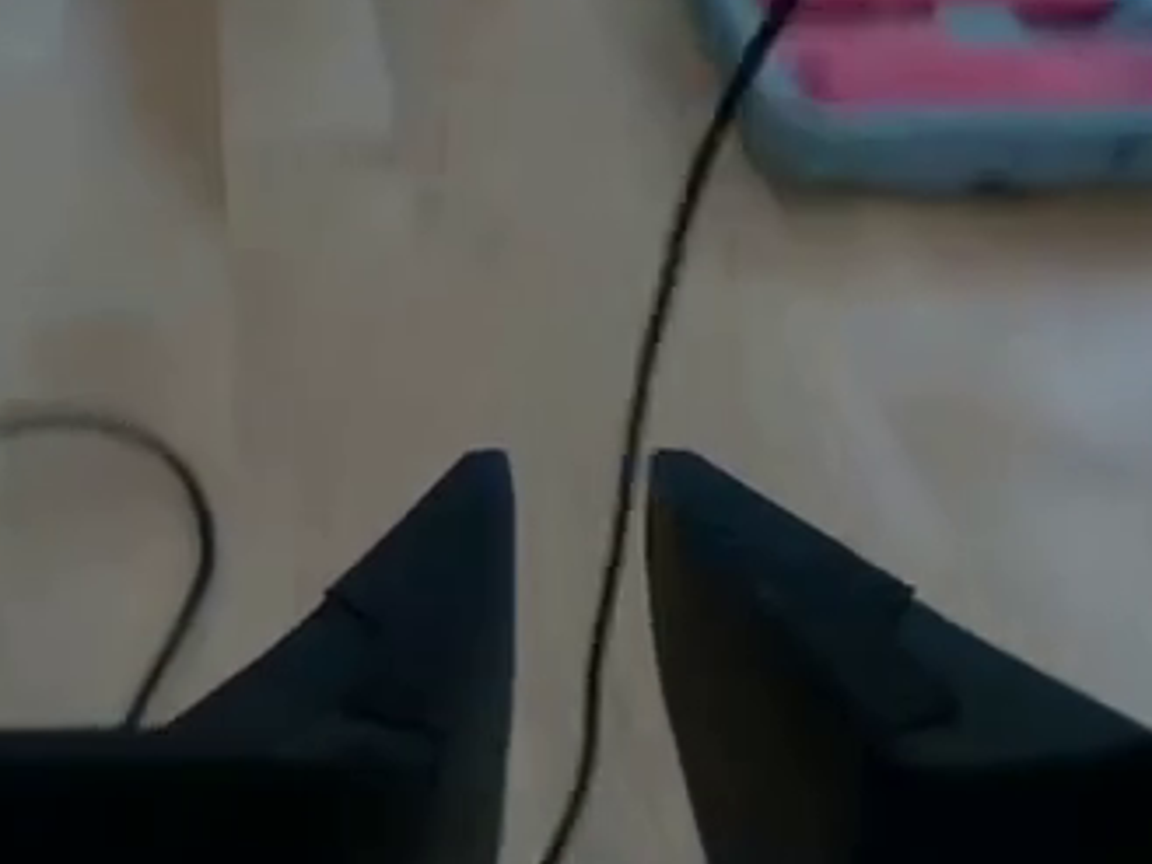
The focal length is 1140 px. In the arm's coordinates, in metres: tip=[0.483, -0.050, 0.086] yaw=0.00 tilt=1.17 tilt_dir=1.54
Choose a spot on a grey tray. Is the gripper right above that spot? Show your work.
Grey tray: pixel (908, 148)
Spot straight below the gripper: (508, 856)
Offset right in the image ≈ 0.095 m
Offset up in the image ≈ 0.150 m
Image right, in the arm's axes = (cos(yaw), sin(yaw)) = (cos(0.00), sin(0.00)) = (1.000, 0.000)
Image up, in the arm's axes = (-sin(yaw), cos(yaw)) = (0.000, 1.000)
Move = offset right * image right + offset up * image up = 0.095 * (1.000, 0.000) + 0.150 * (0.000, 1.000) = (0.095, 0.150) m
Target = tip + move = (0.483, -0.050) + (0.095, 0.150) = (0.578, 0.100) m
Distance to move = sqrt(0.095^2 + 0.150^2) = 0.178 m
Lined up (within 0.02 m)? 0.178 >= 0.02, so no
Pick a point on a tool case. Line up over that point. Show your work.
Tool case: pixel (1118, 36)
Spot straight below the gripper: (508, 856)
Offset right in the image ≈ 0.167 m
Offset up in the image ≈ 0.203 m
Image right, in the arm's axes = (cos(yaw), sin(yaw)) = (cos(0.00), sin(0.00)) = (1.000, 0.000)
Image up, in the arm's axes = (-sin(yaw), cos(yaw)) = (0.000, 1.000)
Move = offset right * image right + offset up * image up = 0.167 * (1.000, 0.000) + 0.203 * (0.000, 1.000) = (0.167, 0.203) m
Target = tip + move = (0.483, -0.050) + (0.167, 0.203) = (0.650, 0.153) m
Distance to move = sqrt(0.167^2 + 0.203^2) = 0.263 m
Already lined up (within 0.02 m)? 0.263 >= 0.02, so no
